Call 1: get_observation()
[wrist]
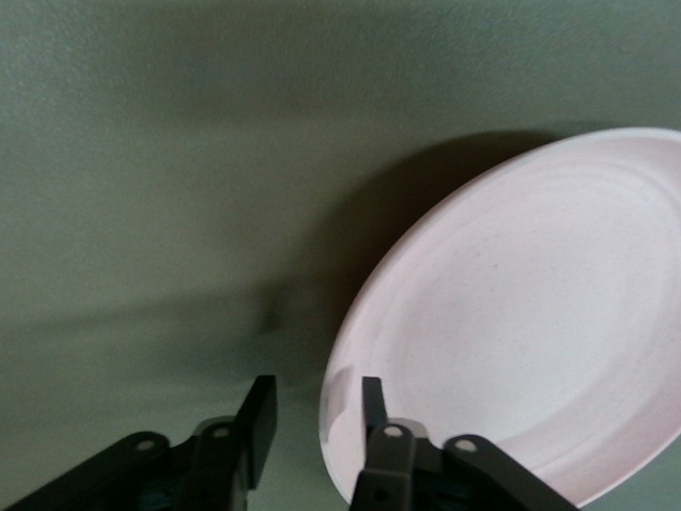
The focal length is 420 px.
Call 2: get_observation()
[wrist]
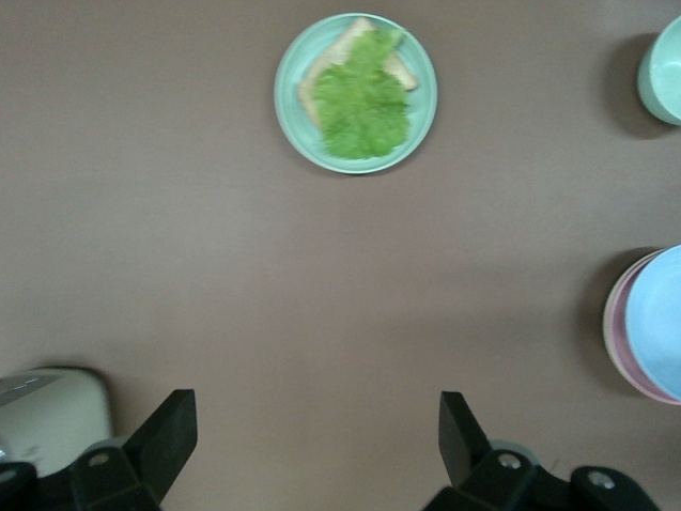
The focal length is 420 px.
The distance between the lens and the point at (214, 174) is 0.546 meters.
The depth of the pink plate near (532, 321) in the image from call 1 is 0.182 meters.
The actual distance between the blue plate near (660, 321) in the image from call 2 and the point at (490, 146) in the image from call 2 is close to 0.316 meters.
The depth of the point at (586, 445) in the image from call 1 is 0.218 meters.
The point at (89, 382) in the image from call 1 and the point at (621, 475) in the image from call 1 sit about 0.258 meters from each other.
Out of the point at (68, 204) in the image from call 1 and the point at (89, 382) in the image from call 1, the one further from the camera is the point at (89, 382) in the image from call 1.
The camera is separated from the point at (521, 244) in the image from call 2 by 0.544 meters.
